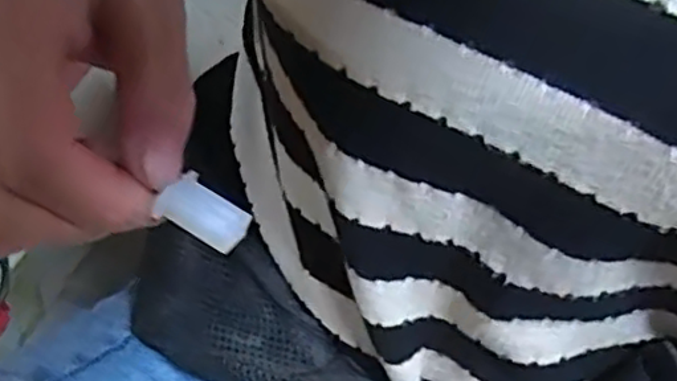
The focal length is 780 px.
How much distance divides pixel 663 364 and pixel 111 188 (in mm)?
211

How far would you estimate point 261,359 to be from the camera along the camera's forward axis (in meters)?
0.36

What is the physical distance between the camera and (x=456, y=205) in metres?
0.24

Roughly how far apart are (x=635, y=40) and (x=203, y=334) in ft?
0.79

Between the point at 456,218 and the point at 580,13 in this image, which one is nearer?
the point at 580,13

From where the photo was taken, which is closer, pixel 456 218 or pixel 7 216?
pixel 7 216

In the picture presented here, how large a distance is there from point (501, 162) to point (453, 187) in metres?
0.02

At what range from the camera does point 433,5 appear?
0.675 feet

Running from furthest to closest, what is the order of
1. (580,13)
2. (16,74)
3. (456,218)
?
(456,218), (580,13), (16,74)

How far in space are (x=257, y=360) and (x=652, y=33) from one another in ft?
0.75

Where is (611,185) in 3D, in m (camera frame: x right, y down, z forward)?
(0.066, 0.000, 0.208)

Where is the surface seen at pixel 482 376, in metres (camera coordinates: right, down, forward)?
(0.055, 0.072, 0.310)

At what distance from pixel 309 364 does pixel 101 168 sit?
0.668ft

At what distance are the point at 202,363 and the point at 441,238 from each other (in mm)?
163

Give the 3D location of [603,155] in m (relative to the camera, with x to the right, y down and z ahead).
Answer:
(0.063, -0.008, 0.204)

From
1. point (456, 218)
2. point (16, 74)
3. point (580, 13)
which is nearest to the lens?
point (16, 74)

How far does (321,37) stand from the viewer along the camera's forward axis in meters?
0.23

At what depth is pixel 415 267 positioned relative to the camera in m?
0.27

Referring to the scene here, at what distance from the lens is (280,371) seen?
0.35 m

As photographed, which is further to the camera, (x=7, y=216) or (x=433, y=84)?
(x=433, y=84)

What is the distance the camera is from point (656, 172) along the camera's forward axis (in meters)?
0.20

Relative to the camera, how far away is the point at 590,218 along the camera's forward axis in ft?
0.72

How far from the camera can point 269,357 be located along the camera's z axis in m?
0.36
